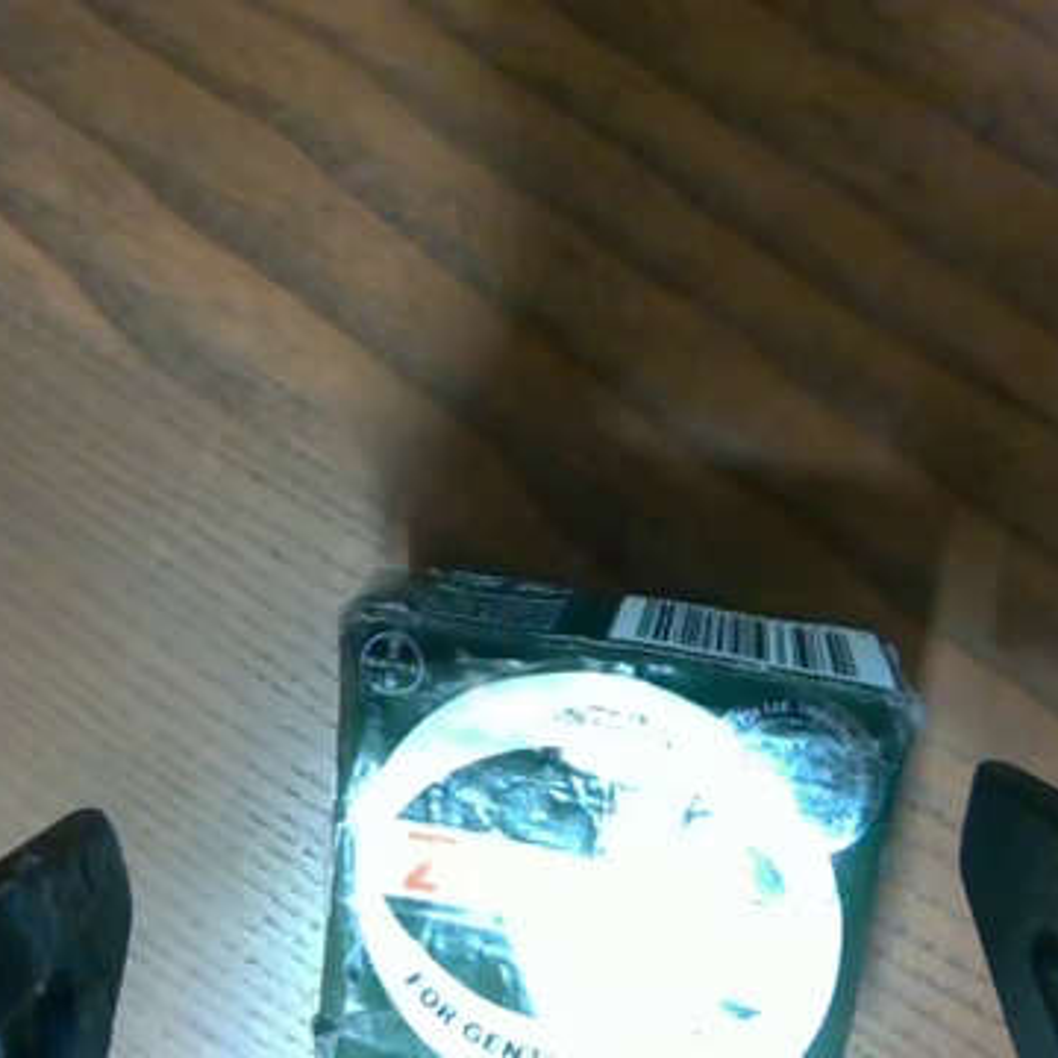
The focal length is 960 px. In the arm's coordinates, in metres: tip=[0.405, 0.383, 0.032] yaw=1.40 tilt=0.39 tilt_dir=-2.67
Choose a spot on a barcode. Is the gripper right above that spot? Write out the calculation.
Barcode: pixel (718, 624)
Going straight down, the gripper lands at: (543, 822)
Gap right in the image ~ 0.018 m
Gap up in the image ~ 0.020 m
Image right, in the arm's axes = (cos(yaw), sin(yaw)) = (cos(1.40), sin(1.40)) = (0.170, 0.985)
Image up, in the arm's axes = (-sin(yaw), cos(yaw)) = (-0.985, 0.170)
Move = gap right * image right + gap up * image up = 0.018 * (0.170, 0.985) + 0.020 * (-0.985, 0.170) = (-0.017, 0.021) m
Target = tip + move = (0.405, 0.383) + (-0.017, 0.021) = (0.388, 0.404) m
Length of the move = sqrt((-0.017)**2 + 0.021**2) = 0.027 m
Lined up (within 0.02 m)? 0.027 >= 0.02, so no
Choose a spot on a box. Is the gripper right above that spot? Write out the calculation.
Box: pixel (612, 839)
Going straight down, the gripper lands at: (543, 822)
Gap right in the image ~ 0.007 m
Gap up in the image ~ -0.002 m
Image right, in the arm's axes = (cos(yaw), sin(yaw)) = (cos(1.40), sin(1.40)) = (0.170, 0.985)
Image up, in the arm's axes = (-sin(yaw), cos(yaw)) = (-0.985, 0.170)
Move = gap right * image right + gap up * image up = 0.007 * (0.170, 0.985) + (-0.002) * (-0.985, 0.170) = (0.003, 0.007) m
Target = tip + move = (0.405, 0.383) + (0.003, 0.007) = (0.408, 0.390) m
Length of the move = sqrt(0.003**2 + 0.007**2) = 0.008 m
Lined up (within 0.02 m)? 0.008 < 0.02, so yes
